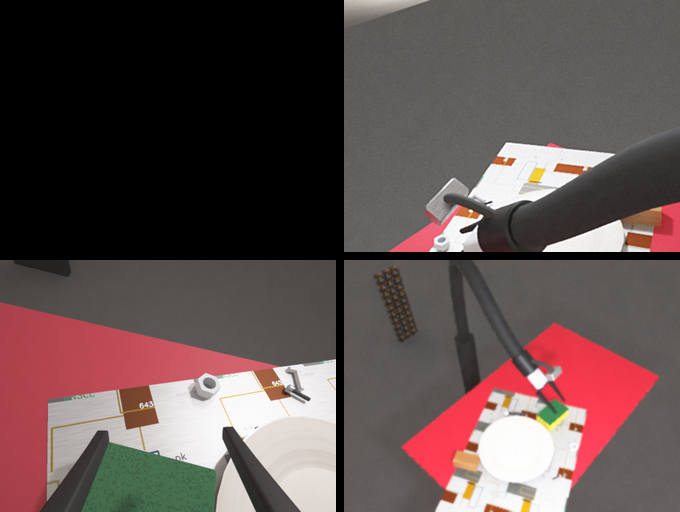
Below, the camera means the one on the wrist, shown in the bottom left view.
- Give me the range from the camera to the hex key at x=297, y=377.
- I'd estimate 0.287 m.
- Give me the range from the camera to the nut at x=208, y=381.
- I'd estimate 0.255 m.
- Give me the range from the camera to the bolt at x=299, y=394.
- I'd estimate 0.269 m.
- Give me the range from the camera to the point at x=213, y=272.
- I'd estimate 2.126 m.
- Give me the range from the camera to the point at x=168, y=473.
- I'd estimate 0.157 m.
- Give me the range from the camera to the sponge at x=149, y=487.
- I'd estimate 0.149 m.
